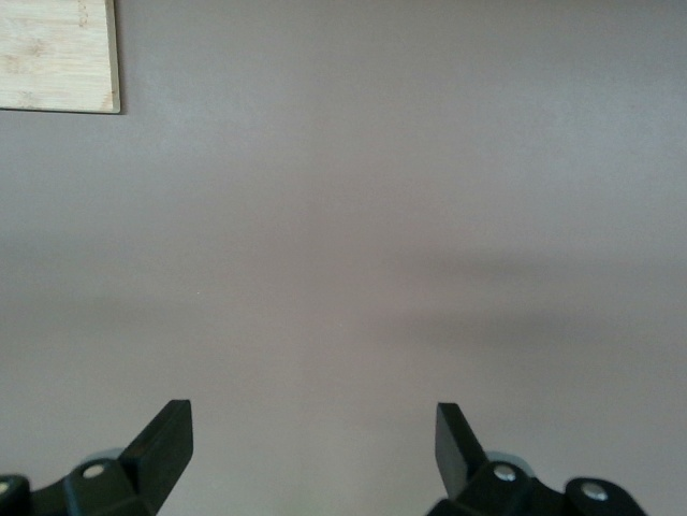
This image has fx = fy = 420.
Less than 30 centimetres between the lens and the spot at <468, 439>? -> Yes.
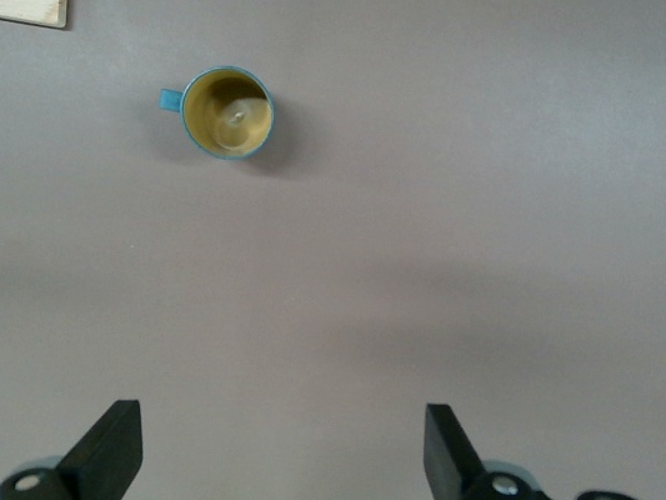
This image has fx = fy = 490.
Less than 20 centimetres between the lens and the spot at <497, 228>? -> No.
